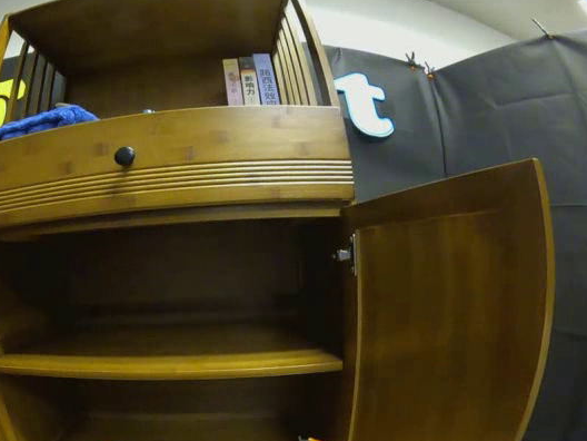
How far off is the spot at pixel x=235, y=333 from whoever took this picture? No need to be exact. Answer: 65 cm
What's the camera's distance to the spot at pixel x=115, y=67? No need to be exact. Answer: 83 cm
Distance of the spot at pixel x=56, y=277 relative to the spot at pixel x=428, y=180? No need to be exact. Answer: 125 cm
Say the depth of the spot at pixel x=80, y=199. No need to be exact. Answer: 39 cm
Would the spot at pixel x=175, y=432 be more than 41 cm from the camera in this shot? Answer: Yes
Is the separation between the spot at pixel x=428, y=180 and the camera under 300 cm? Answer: Yes
